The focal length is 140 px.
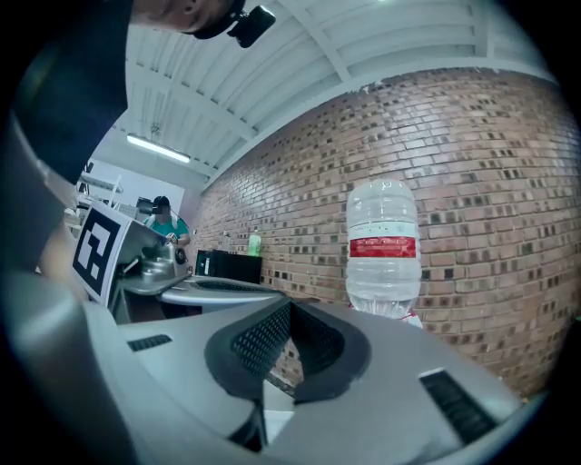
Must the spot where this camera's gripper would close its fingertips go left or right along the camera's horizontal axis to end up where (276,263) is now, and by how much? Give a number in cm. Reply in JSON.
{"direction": "left", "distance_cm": 9.3}

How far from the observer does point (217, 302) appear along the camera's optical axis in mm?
88

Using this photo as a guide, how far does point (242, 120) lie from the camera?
5.394 feet

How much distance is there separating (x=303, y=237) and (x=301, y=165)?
1.842ft

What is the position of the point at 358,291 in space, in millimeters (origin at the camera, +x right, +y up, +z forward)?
(198, -183, 355)

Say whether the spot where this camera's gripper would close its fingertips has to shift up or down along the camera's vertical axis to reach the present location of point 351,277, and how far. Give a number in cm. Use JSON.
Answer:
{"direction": "down", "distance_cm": 9.6}

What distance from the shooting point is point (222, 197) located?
6.350ft

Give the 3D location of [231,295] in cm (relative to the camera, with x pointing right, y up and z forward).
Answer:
(-4.7, -5.4, 10.0)

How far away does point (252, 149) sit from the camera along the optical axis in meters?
1.650

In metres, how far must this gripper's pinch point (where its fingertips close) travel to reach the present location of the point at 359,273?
0.335

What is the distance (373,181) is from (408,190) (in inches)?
4.77

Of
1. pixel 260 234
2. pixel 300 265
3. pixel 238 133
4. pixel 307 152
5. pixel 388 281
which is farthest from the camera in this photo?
pixel 238 133

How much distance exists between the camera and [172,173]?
2507 mm

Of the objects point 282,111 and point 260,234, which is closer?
point 260,234

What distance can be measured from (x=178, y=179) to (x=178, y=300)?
3.841 meters

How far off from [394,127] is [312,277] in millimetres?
1030

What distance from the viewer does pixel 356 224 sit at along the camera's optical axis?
1.305 feet

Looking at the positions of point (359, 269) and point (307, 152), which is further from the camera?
point (307, 152)

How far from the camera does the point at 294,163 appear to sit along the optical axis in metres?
1.064

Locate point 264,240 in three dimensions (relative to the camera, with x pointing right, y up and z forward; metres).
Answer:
(-0.209, -0.089, 1.103)

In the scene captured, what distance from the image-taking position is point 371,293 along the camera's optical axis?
319mm

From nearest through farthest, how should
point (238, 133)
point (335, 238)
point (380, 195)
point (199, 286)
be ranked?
point (199, 286)
point (380, 195)
point (335, 238)
point (238, 133)

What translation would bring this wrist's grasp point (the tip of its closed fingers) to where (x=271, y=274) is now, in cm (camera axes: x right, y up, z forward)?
(-12.8, -28.2, 86.9)

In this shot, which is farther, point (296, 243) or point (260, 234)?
point (260, 234)

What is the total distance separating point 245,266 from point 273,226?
1.207ft

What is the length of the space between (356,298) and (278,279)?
651 millimetres

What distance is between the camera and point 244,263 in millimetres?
924
